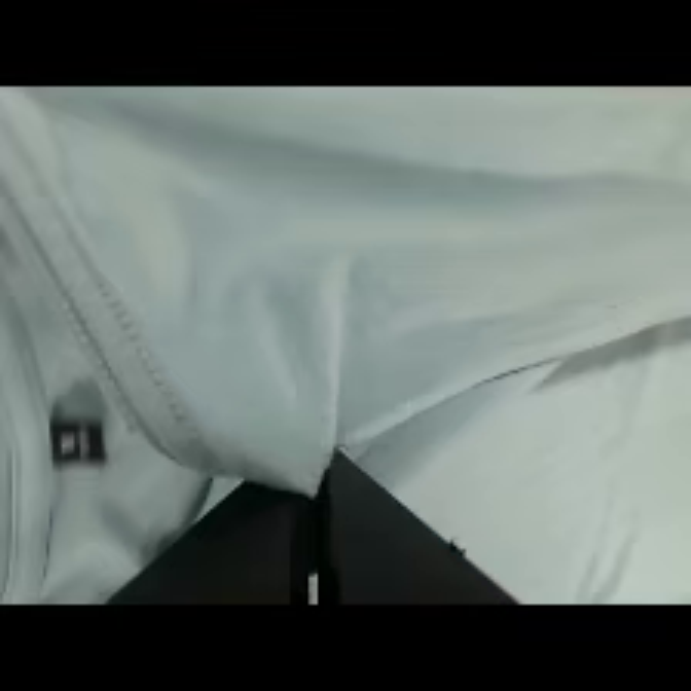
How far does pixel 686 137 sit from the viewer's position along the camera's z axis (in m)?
0.338
